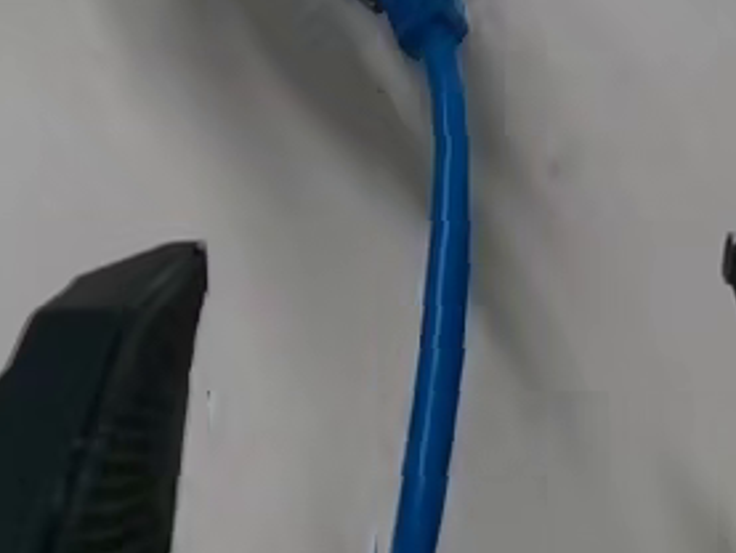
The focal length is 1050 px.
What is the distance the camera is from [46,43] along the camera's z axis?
0.24 m

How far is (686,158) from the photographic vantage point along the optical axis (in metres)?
0.22

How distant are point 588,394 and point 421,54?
73 millimetres

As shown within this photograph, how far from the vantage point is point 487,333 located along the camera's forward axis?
0.20 m

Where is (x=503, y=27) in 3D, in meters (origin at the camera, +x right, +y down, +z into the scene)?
(0.031, -0.057, 0.236)

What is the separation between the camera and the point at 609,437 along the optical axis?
0.18m

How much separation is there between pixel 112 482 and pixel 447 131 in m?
0.08

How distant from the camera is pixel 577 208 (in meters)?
0.21

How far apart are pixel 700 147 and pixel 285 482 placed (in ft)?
0.36

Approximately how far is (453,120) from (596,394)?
0.07 metres

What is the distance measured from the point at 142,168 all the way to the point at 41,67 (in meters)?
0.04

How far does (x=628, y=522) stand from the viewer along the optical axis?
6.80 inches

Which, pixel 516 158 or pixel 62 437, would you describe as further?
pixel 516 158

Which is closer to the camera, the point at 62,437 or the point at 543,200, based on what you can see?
the point at 62,437

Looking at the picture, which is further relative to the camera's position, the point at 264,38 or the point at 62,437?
the point at 264,38

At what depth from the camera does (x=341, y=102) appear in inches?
8.92

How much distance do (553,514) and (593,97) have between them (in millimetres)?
95

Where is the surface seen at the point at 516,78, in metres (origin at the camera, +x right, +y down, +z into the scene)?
(0.033, -0.044, 0.229)

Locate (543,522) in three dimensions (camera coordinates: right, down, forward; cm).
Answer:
(2.8, 3.9, 17.3)

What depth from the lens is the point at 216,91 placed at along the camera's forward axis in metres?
0.23

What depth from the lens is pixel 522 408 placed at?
187mm
